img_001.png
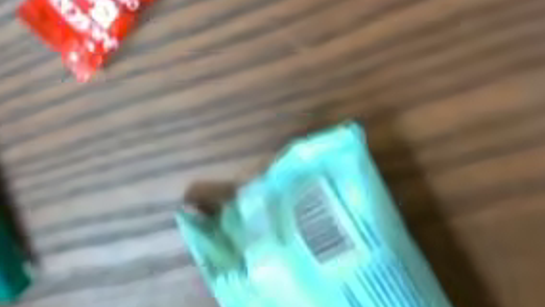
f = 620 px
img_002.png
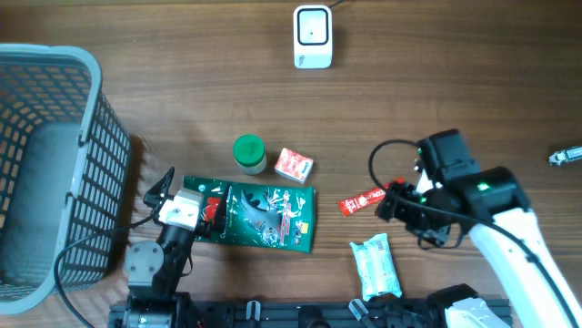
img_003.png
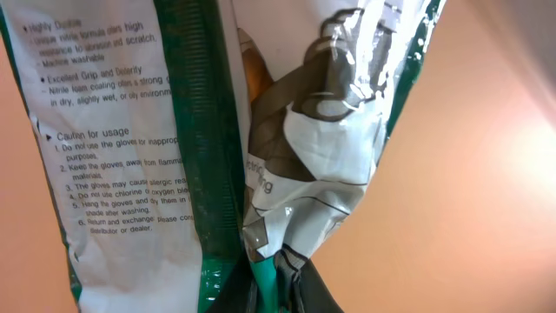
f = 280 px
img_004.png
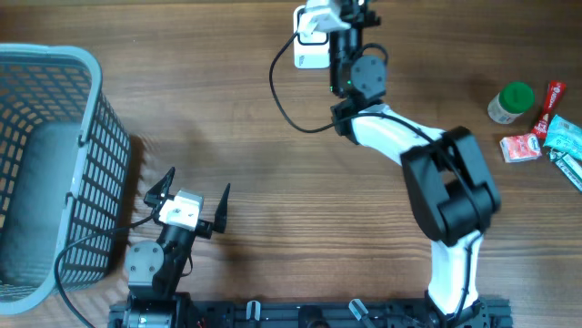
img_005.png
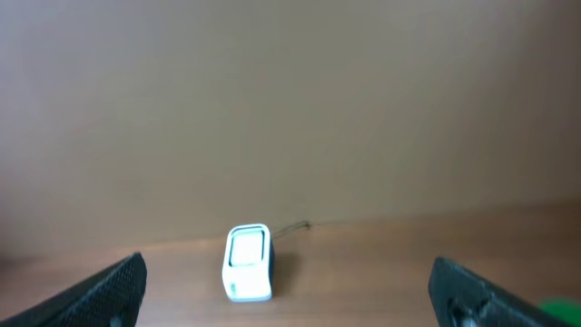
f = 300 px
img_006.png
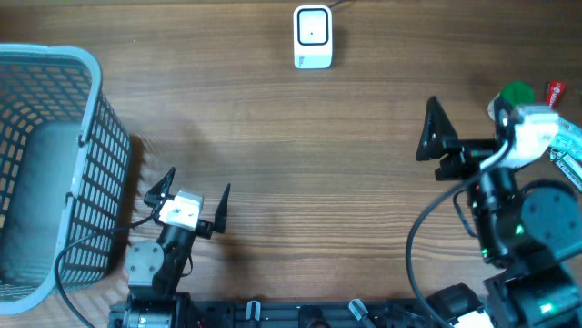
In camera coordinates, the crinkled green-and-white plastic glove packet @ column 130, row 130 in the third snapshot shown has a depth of 8.4 centimeters.
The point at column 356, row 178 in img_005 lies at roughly 64.0 centimeters from the camera.
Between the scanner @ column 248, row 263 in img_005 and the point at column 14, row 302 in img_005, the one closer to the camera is the scanner @ column 248, row 263 in img_005.
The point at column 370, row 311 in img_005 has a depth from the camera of 49.7 centimeters.
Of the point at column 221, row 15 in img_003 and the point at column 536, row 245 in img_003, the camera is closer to the point at column 221, row 15 in img_003.
